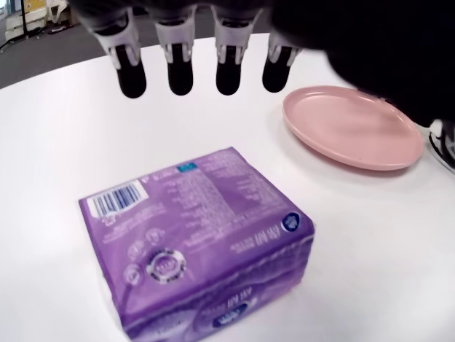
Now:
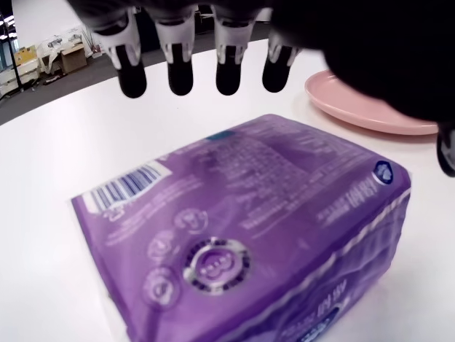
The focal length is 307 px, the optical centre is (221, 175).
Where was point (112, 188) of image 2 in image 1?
[108, 199]
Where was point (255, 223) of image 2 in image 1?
[193, 243]
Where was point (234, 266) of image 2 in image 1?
[175, 268]
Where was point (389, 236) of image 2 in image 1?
[292, 264]
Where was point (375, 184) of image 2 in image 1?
[280, 231]
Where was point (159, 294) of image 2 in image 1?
[132, 278]
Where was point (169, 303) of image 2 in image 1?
[136, 284]
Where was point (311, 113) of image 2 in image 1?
[284, 131]
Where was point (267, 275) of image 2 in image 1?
[192, 277]
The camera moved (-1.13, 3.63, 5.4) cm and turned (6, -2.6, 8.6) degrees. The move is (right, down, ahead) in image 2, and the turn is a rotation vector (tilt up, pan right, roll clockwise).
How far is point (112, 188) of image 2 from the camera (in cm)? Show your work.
In image 1: (108, 199)
Lens distortion: too large to triangulate
Depth ≈ 11.7 cm
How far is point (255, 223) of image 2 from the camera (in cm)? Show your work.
In image 1: (193, 243)
Lens distortion: small
With the camera's turn undone = (193, 243) rotated by (-6, 2.6, -8.6) degrees = (220, 280)
Parallax in y = 280 − 223 = 57 px
Pixels from centre = 280 − 175 = 105 px
Depth = (focal length × move down − pixels from centre × move ahead) ÷ parallax = (307 × 3.63 − 105 × 5.4) ÷ 57 = (1114.41 − 567) ÷ 57 = 547.41 ÷ 57 = 9.6 cm
